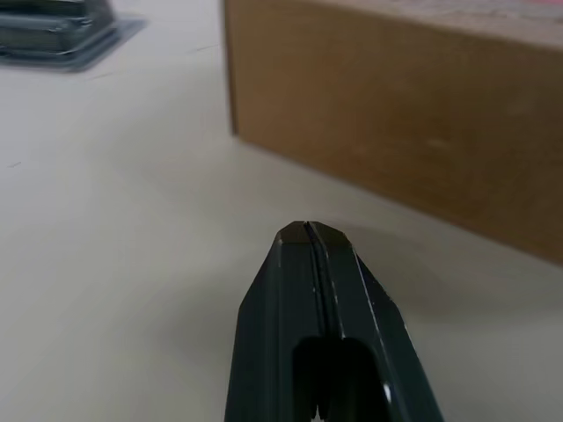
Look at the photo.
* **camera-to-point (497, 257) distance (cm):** 10.2
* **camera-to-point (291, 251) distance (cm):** 7.2
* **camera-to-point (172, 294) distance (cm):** 9.1
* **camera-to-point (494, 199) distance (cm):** 10.1
